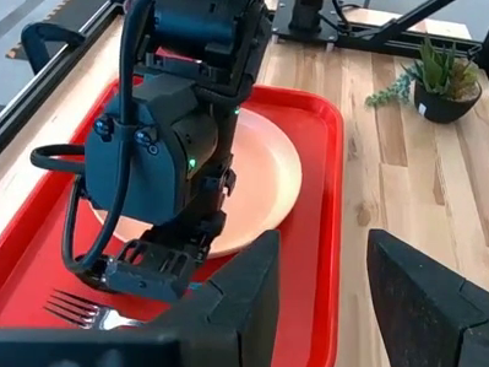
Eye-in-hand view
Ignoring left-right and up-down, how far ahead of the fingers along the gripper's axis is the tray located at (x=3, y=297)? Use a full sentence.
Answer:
For the fingertips to be even with the tray located at (x=3, y=297), the arm must advance 22.5 cm.
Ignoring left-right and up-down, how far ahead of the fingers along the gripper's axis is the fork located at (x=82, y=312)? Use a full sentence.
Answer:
For the fingertips to be even with the fork located at (x=82, y=312), the arm must advance 21.8 cm.
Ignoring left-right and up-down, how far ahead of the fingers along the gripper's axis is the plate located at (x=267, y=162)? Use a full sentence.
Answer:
For the fingertips to be even with the plate located at (x=267, y=162), the arm must advance 40.9 cm.
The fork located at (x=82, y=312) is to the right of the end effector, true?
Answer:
No.
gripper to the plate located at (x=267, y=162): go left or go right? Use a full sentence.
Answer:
Relative to the gripper, the plate located at (x=267, y=162) is on the left.
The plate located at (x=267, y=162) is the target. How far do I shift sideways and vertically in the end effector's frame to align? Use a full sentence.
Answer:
The alignment correction needed for the plate located at (x=267, y=162) in the gripper's own frame is 4.5 cm to the left and 10.3 cm down.
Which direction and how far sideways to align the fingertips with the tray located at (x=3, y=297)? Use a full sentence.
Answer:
With respect to the gripper tips, the lateral displacement of the tray located at (x=3, y=297) is 29.5 cm to the left.
